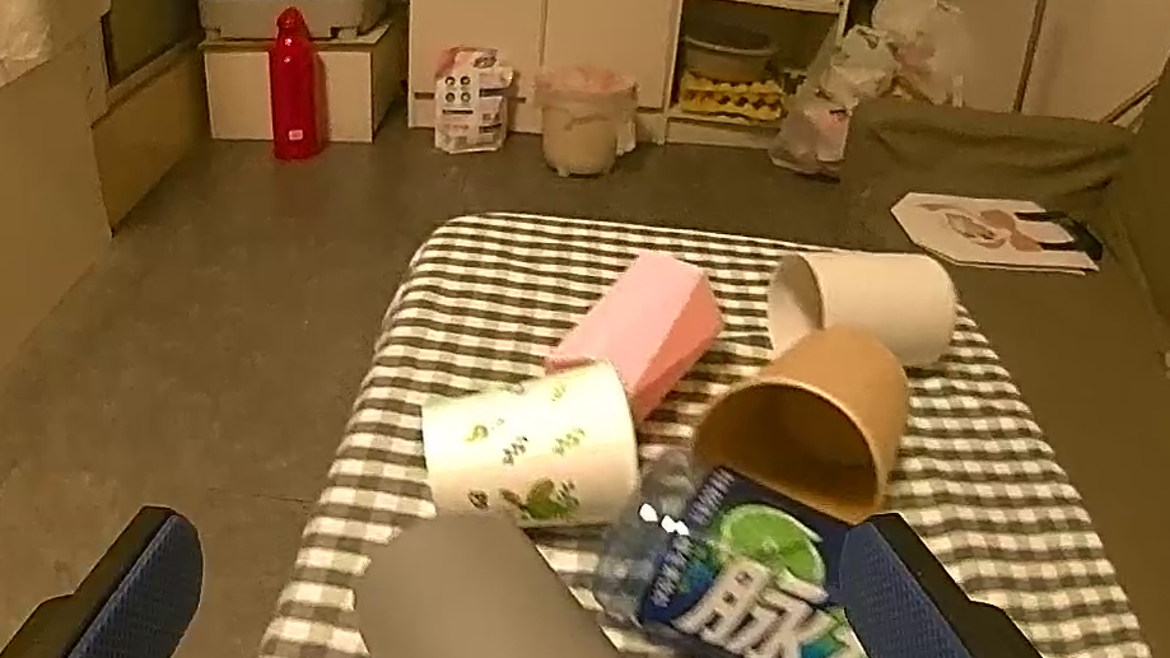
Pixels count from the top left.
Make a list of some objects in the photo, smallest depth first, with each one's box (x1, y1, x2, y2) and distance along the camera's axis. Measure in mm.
white cup: [421, 363, 639, 527]; 298 mm
brown paper cup: [694, 327, 909, 524]; 353 mm
white cup: [766, 251, 957, 367]; 404 mm
small trash can: [537, 66, 637, 176]; 1807 mm
red bottle: [269, 8, 326, 160]; 1816 mm

